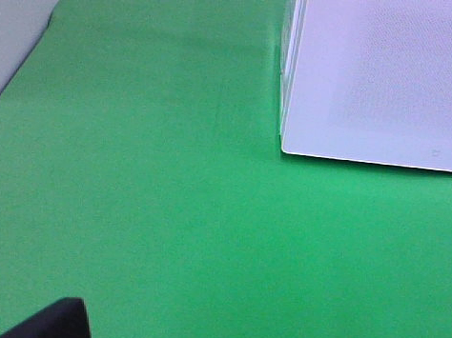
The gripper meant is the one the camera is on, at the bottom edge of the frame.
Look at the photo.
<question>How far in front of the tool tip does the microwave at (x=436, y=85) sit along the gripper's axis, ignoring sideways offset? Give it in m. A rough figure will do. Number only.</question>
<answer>0.36</answer>
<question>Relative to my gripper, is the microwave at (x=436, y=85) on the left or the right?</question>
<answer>right</answer>
